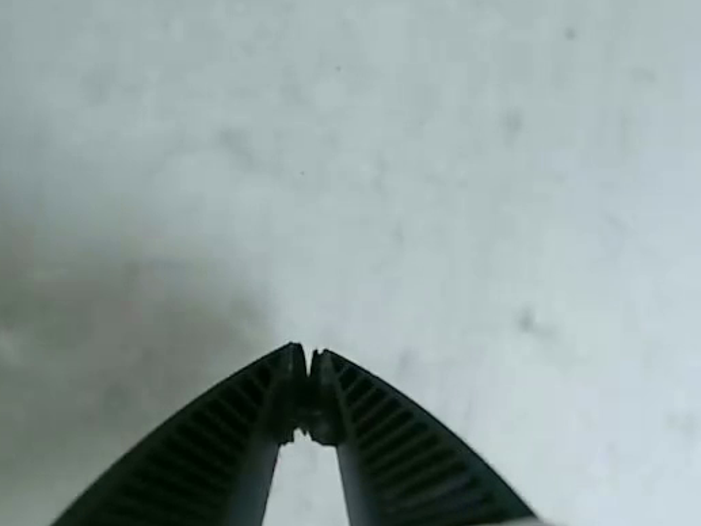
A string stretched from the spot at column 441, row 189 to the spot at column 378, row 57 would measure 0.038 m.
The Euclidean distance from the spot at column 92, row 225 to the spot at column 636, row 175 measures 0.159 m.
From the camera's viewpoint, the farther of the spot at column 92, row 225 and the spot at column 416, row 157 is the spot at column 416, row 157.
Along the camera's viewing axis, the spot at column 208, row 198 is 0.145 m out.
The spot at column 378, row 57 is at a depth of 0.162 m.
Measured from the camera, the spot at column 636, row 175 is 0.193 m away.
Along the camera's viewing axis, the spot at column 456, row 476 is 0.092 m out.
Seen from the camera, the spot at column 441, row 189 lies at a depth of 0.167 m.
